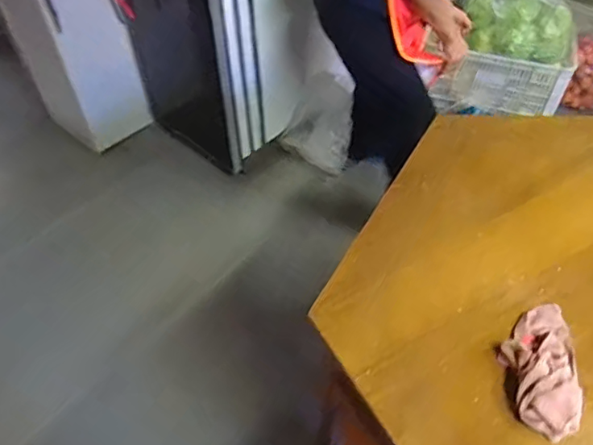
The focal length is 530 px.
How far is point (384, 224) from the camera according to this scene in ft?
3.359

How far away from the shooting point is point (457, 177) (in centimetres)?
111.5

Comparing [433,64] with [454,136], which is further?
[433,64]

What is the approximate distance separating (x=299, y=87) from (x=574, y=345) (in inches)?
67.36

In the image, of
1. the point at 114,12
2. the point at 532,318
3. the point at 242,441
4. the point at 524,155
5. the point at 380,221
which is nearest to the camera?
the point at 532,318

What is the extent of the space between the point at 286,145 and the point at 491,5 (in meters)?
1.068

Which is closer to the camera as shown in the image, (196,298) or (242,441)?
(242,441)

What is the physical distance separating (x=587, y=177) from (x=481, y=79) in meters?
1.345

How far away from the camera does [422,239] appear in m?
1.004

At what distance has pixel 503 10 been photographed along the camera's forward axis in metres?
2.253

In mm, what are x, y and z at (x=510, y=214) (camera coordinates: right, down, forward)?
(431, -16, 1048)

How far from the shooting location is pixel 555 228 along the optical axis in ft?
3.349

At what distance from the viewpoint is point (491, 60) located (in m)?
2.285

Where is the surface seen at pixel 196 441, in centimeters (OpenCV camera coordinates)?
(-28.0, 62.1, 153.2)

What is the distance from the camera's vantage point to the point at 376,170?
2.178 meters

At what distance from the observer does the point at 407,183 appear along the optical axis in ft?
3.622

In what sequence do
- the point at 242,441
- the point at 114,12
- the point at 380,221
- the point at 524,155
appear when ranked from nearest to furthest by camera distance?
the point at 380,221
the point at 524,155
the point at 242,441
the point at 114,12

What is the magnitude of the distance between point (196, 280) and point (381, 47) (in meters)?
1.132

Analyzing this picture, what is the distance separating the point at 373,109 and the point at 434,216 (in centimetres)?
105.6

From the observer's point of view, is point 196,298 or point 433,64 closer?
point 433,64

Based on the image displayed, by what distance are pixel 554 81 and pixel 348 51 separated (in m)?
1.190

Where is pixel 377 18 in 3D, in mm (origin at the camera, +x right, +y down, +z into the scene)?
(230, -573, 1506)

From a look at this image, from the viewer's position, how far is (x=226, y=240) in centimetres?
223.3
